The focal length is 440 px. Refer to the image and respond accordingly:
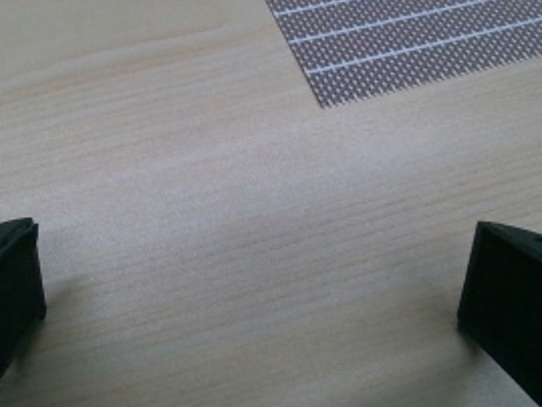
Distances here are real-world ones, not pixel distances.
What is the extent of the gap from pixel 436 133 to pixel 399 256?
3.9cm

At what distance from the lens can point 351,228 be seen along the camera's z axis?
0.109m

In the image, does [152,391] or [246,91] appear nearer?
[152,391]

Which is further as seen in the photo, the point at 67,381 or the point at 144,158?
the point at 144,158

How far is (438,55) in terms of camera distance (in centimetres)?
14.0

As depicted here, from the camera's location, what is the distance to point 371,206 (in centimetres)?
11.3

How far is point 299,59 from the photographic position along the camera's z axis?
134 mm

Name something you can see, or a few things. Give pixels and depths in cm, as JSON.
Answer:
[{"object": "placemat", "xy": [438, 27], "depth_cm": 14.6}]

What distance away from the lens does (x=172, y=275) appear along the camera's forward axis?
3.88 inches

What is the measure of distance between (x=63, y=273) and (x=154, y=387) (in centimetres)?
3.4

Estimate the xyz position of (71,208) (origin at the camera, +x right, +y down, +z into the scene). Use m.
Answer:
(-0.050, 0.001, 0.103)

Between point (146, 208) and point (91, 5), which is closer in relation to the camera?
point (146, 208)

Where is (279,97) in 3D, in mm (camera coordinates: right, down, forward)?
(2, -30, 126)

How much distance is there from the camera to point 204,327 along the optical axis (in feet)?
0.309

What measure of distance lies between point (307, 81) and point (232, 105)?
0.023 m

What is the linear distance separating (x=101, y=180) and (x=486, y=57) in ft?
0.389

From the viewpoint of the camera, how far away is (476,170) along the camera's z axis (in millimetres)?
122

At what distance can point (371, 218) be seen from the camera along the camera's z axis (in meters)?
0.111
